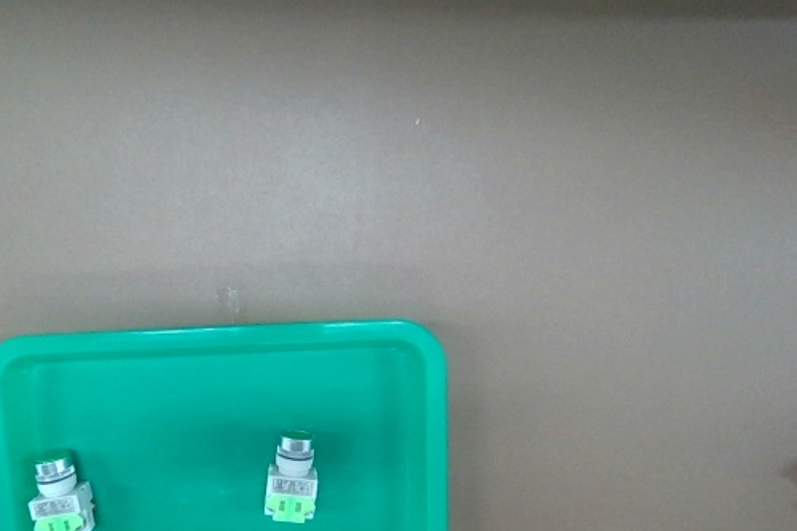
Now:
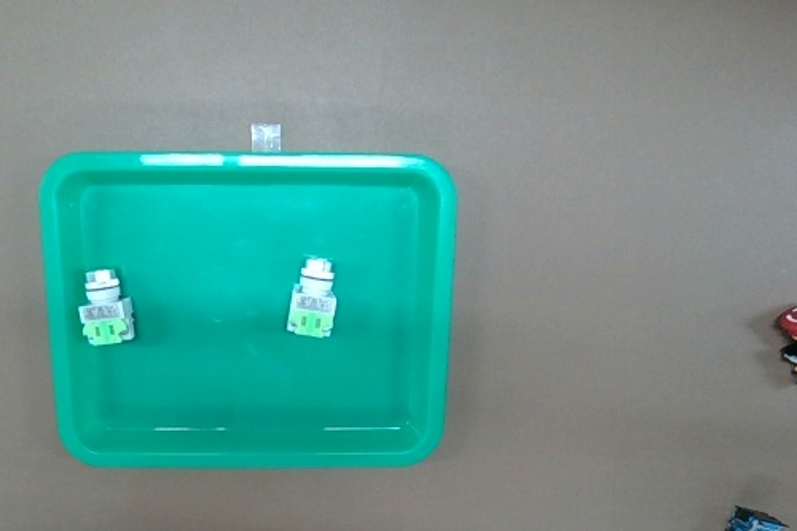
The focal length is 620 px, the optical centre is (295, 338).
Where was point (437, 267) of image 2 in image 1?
[429, 438]
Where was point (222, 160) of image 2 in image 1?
[182, 335]
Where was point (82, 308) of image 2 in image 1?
[32, 503]
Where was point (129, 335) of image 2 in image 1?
[88, 528]
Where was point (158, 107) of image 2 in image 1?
[110, 276]
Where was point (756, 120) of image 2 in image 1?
[771, 253]
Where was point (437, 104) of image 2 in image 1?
[419, 256]
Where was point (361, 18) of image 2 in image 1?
[328, 170]
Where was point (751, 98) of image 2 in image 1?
[764, 230]
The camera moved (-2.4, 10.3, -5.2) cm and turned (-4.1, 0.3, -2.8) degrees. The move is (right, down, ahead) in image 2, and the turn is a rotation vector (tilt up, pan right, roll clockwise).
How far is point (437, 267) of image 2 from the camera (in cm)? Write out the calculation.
In image 1: (429, 438)
Lens distortion: small
Without the rotation = (429, 438) rotated by (4.1, -0.3, 2.8) degrees = (420, 399)
Shift in y = 399 - 267 = 132 px
Pixels from centre = 399 - 338 = 61 px
Depth = (focal length * move down - pixels from centre * move ahead) / shift = (620 * 10.3 - 61 * (-5.2)) / 132 = (6386 - (-317.2)) / 132 = 6703.2 / 132 = 50.8 cm
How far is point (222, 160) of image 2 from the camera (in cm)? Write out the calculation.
In image 1: (182, 335)
Lens distortion: small
Without the rotation = (182, 335) rotated by (4.1, -0.3, 2.8) degrees = (180, 285)
Shift in y = 285 - 160 = 125 px
Pixels from centre = 285 - 338 = -53 px
Depth = (focal length * move down - pixels from centre * move ahead) / shift = (620 * 10.3 - (-53) * (-5.2)) / 125 = (6386 - 275.6) / 125 = 6110.4 / 125 = 48.9 cm
